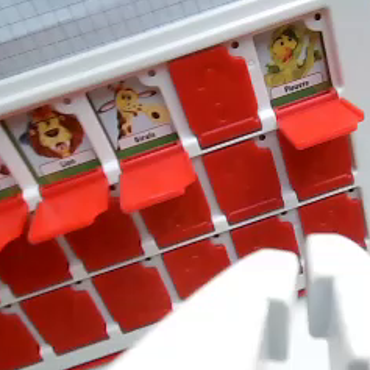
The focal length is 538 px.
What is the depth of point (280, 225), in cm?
23.1
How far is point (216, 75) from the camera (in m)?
0.19
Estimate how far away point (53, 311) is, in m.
0.23
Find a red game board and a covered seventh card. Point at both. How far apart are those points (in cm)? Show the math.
Red game board: at (341, 22), depth ≈ 18.8 cm
Covered seventh card: at (211, 92), depth ≈ 19.3 cm
Difference across the image ≈ 5.1 cm
Depth difference = 19.3 - 18.8 = 0.5 cm
Total distance = sqrt(difference across the image^2 + depth difference^2) = sqrt(5.1^2 + 0.5^2) = 5.1 cm
